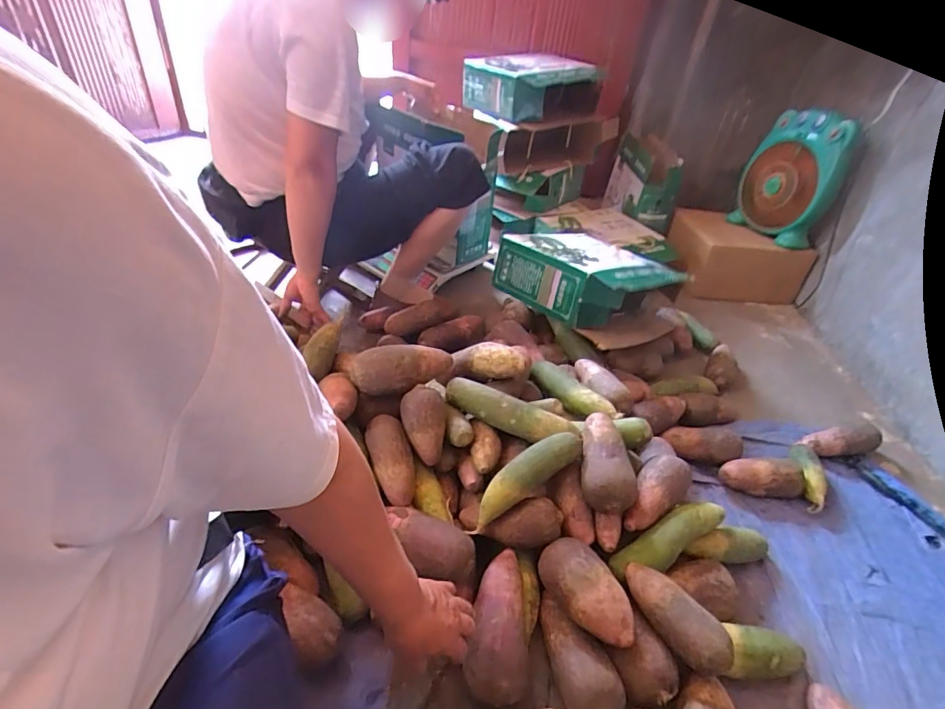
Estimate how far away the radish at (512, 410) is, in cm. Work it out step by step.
Edge pixels: (449, 381), (577, 433)
Real size ~ 23.3 cm
Size in pixels = sqrt((577 - 449)**2 + (433 - 381)**2) = 138 px
Focal length ~ 470 px
Distance = focal length * real size / size in pixels = 470 * 23.3 / 138 = 79.4 cm
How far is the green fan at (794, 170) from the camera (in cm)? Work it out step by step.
Edge pixels: (837, 111), (774, 242)
Real size ~ 41.2 cm
Size in pixels = sqrt((837 - 774)**2 + (242 - 111)**2) = 145 px
Distance = focal length * real size / size in pixels = 470 * 41.2 / 145 = 133.5 cm
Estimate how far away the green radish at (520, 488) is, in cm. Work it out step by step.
Edge pixels: (477, 516), (579, 437)
Real size ~ 19.6 cm
Size in pixels = sqrt((579 - 477)**2 + (516 - 437)**2) = 129 px
Distance = focal length * real size / size in pixels = 470 * 19.6 / 129 = 71.4 cm
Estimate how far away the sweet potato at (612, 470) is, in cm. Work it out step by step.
Edge pixels: (604, 414), (604, 512)
Real size ~ 15.6 cm
Size in pixels = 512 - 414 = 98 px
Distance = focal length * real size / size in pixels = 470 * 15.6 / 98 = 74.8 cm
